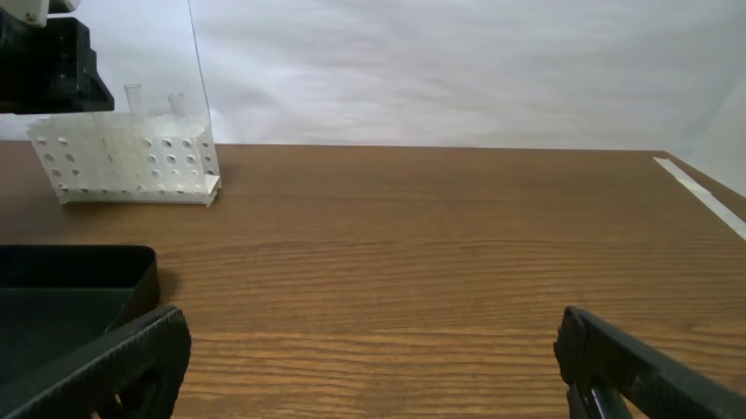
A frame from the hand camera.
the black tray at (64,296) lateral side relative to the gripper:
left
the black tray at (64,296) offset from the jaw tips along pointing direction:
143 millimeters
